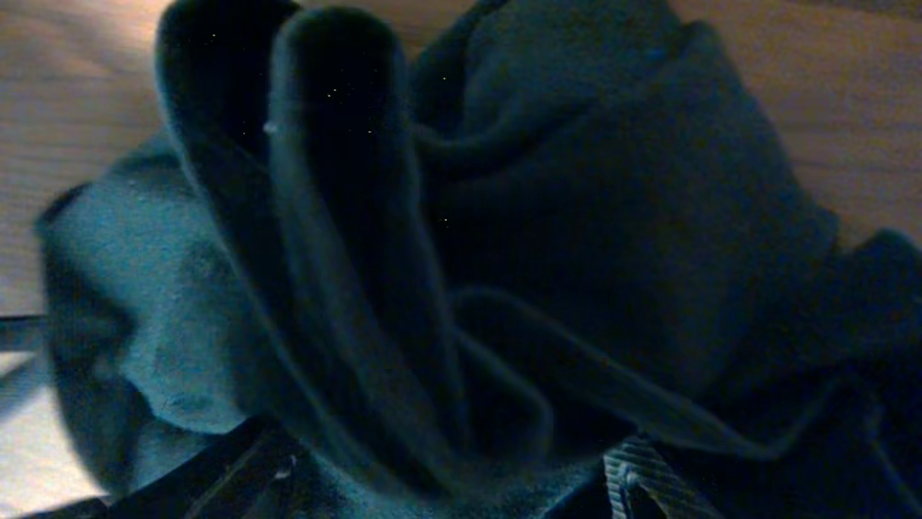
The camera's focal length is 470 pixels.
In the end effector frame, the vertical misalignment between the approach axis and the cloth at pixel (471, 258) is 36 mm up.
The left/right gap between the gripper fingers and the cloth at pixel (471, 258) measures 3 mm to the right.
